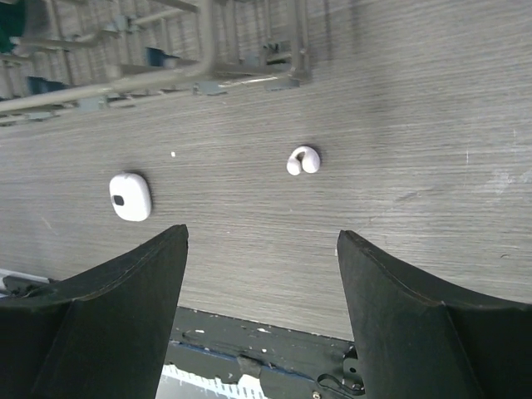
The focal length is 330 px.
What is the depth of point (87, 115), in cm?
36.2
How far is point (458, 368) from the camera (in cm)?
6.1
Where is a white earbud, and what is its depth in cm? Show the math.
Position in the image: (303, 158)
Edge pixels: (288, 160), (319, 160)
Span in pixels = 319 − 288 = 31 px
True span ≈ 2.6 cm
Distance = focal length × true span / span in pixels = 330 × 2.6 / 31 = 27.7 cm
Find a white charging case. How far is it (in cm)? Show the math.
Position in the image: (128, 187)
Edge pixels: (126, 173), (134, 220)
Span in pixels = √((134 − 126)² + (220 − 173)²) = 48 px
True span ≈ 5.2 cm
Distance = focal length × true span / span in pixels = 330 × 5.2 / 48 = 35.8 cm
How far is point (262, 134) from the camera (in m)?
0.280
